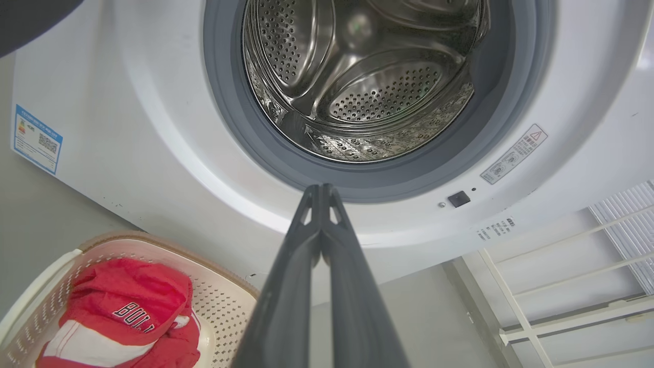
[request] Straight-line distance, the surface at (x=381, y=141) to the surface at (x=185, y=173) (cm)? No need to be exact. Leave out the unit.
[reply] 48
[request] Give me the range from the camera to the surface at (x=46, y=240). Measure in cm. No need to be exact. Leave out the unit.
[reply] 37
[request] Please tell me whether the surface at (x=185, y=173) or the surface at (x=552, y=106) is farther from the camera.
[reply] surface at (x=185, y=173)
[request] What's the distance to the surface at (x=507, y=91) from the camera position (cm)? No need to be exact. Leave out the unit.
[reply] 25
